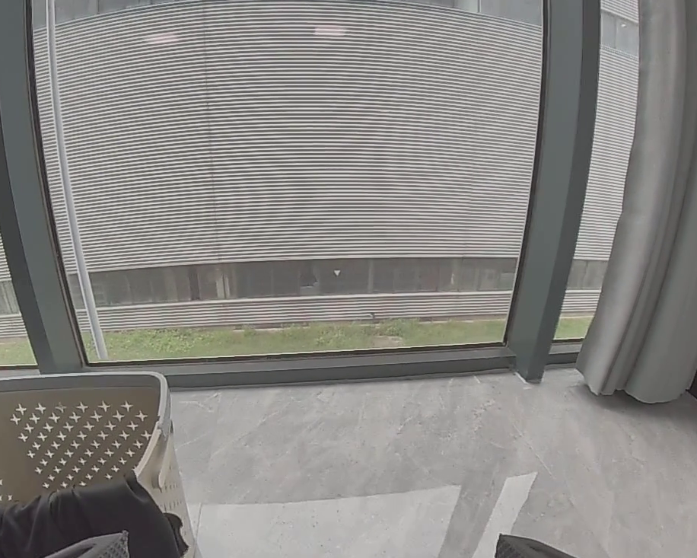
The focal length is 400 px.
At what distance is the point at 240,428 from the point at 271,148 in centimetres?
71.9

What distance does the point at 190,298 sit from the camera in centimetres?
108.5

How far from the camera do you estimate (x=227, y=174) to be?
1004 mm

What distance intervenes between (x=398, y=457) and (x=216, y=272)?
68.8 cm

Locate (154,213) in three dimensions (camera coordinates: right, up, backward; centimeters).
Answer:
(-51.3, 18.8, -99.5)

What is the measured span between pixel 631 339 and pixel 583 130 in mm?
591

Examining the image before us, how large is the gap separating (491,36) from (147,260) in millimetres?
1136

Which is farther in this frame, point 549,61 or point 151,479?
point 549,61

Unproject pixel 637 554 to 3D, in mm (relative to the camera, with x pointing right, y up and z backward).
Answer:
(592, -510, -575)

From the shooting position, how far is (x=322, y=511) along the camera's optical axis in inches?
27.14

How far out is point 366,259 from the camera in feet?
3.769

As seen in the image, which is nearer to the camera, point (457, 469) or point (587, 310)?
point (457, 469)

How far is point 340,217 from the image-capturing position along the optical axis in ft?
3.600

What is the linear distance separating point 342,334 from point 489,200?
59.7 centimetres

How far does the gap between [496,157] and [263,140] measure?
651mm

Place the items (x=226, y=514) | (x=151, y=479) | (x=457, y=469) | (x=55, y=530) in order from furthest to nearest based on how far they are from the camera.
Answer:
(x=457, y=469) → (x=226, y=514) → (x=151, y=479) → (x=55, y=530)

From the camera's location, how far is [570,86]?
96.1cm

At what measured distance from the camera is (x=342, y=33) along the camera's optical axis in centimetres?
94.6

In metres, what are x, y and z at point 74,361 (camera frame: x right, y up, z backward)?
(-0.821, -0.227, -1.004)

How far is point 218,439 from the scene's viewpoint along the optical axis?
2.856 feet

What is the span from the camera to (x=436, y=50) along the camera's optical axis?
39.41 inches

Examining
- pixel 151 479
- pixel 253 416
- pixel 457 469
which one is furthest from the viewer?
pixel 253 416
